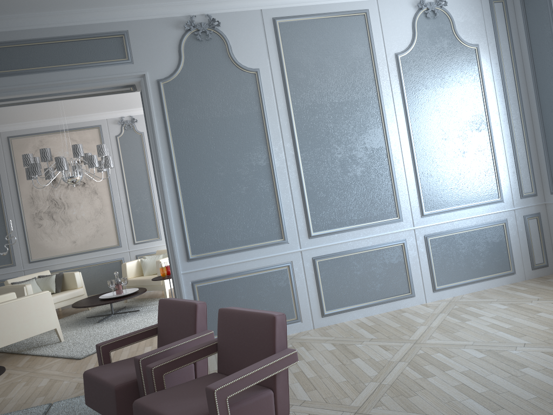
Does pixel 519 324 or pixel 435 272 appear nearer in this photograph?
pixel 519 324

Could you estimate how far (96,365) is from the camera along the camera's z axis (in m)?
3.96

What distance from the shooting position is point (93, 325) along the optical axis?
5.49 meters

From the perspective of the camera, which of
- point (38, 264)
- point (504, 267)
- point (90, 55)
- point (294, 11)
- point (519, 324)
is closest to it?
point (519, 324)

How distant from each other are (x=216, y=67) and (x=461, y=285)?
111 inches

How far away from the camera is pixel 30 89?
357 cm

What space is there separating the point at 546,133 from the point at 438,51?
121 cm

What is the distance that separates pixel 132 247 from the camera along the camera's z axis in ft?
23.5

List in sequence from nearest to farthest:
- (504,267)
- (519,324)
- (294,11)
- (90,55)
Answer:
(519,324)
(90,55)
(294,11)
(504,267)

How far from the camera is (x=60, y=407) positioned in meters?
3.12

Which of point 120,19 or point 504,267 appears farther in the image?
point 504,267

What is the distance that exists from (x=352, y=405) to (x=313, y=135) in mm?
2192

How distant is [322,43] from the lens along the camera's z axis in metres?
4.02

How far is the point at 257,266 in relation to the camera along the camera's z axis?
12.7 ft

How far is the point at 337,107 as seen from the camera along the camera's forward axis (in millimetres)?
4036

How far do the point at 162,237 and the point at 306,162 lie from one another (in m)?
3.94

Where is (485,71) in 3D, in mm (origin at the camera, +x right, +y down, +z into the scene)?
(1885, -1151, 4324)

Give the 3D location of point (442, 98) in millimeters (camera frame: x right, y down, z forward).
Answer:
(1463, -888, 4233)

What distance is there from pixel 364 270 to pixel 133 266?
3.73m

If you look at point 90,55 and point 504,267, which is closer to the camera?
point 90,55

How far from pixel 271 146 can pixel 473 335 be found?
2034 mm

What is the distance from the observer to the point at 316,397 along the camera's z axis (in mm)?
2667

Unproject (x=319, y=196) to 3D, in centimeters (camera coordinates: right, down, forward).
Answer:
(36, -2, 399)
